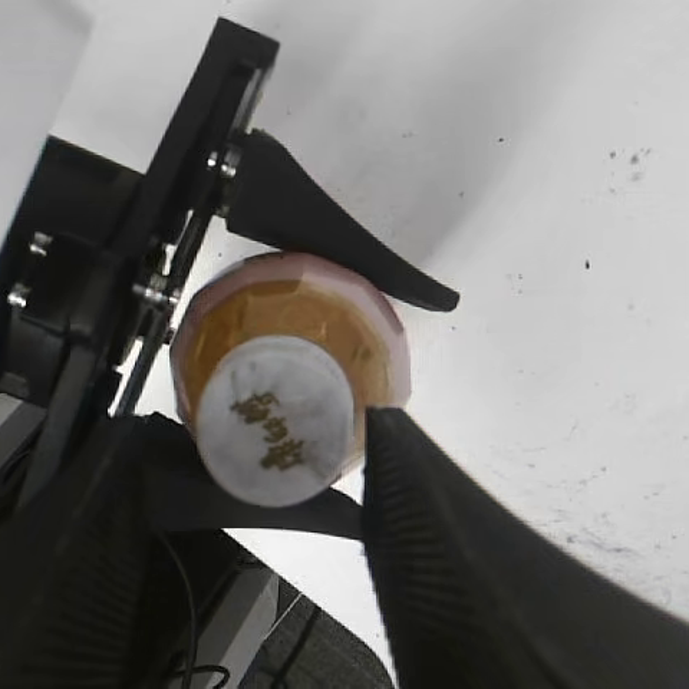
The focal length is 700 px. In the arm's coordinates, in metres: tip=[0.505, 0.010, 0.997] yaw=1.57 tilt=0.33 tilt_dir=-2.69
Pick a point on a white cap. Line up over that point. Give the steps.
White cap: pixel (274, 415)
Going straight down, the gripper lands at: (258, 461)
Error right in the picture ≈ 0.002 m
Error up in the picture ≈ 0.008 m
Picture right, in the arm's axes = (cos(yaw), sin(yaw)) = (cos(1.57), sin(1.57)) = (0.001, 1.000)
Picture up, in the arm's axes = (-sin(yaw), cos(yaw)) = (-1.000, 0.001)
Move = error right · picture right + error up · picture up = 0.002 · (0.001, 1.000) + 0.008 · (-1.000, 0.001) = (-0.008, 0.002) m
New position = tip + move = (0.505, 0.010) + (-0.008, 0.002) = (0.497, 0.012) m
Distance to move = √((-0.008)² + 0.002²) = 0.008 m
Lined up to begin with (within 0.02 m)? 0.008 < 0.02, so yes
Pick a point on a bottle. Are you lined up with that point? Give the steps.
Bottle: pixel (290, 343)
Going straight down, the gripper lands at: (258, 461)
Error right in the picture ≈ 0.005 m
Error up in the picture ≈ 0.020 m
Picture right, in the arm's axes = (cos(yaw), sin(yaw)) = (cos(1.57), sin(1.57)) = (0.001, 1.000)
Picture up, in the arm's axes = (-sin(yaw), cos(yaw)) = (-1.000, 0.001)
Move = error right · picture right + error up · picture up = 0.005 · (0.001, 1.000) + 0.020 · (-1.000, 0.001) = (-0.020, 0.005) m
New position = tip + move = (0.505, 0.010) + (-0.020, 0.005) = (0.485, 0.015) m
Distance to move = √((-0.020)² + 0.005²) = 0.021 m
Lined up (within 0.02 m)? 0.021 ≥ 0.02, so no
